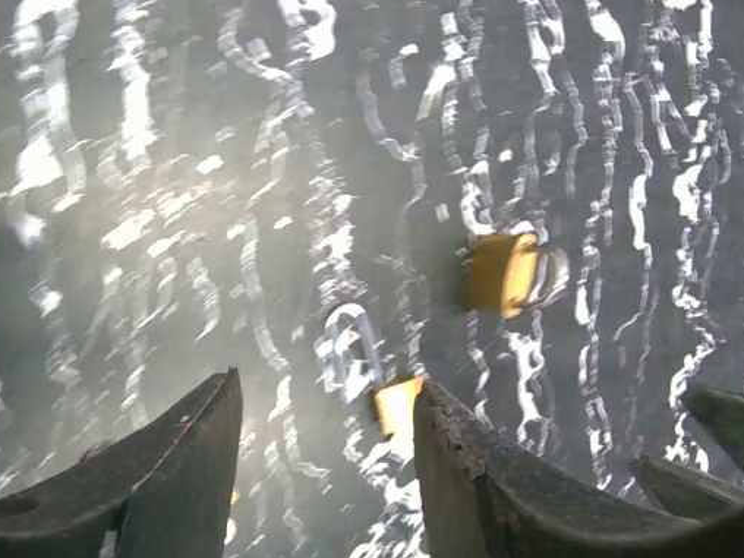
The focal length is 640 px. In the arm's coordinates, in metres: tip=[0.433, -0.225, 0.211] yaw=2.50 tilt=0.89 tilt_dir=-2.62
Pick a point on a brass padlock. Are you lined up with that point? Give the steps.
Brass padlock: pixel (519, 268)
Spot straight below the gripper: (163, 318)
Error right in the picture ~ 0.193 m
Error up in the picture ~ 0.024 m
Picture right, in the arm's axes = (cos(yaw), sin(yaw)) = (cos(2.50), sin(2.50)) = (-0.801, 0.598)
Picture up, in the arm's axes = (-sin(yaw), cos(yaw)) = (-0.598, -0.801)
Move = error right * picture right + error up * picture up = 0.193 * (-0.801, 0.598) + 0.024 * (-0.598, -0.801) = (-0.169, 0.096) m
Goal = tip + move = (0.433, -0.225) + (-0.169, 0.096) = (0.264, -0.129) m
Distance to move = sqrt((-0.169)**2 + 0.096**2) = 0.194 m
Lined up (within 0.02 m)? 0.194 >= 0.02, so no
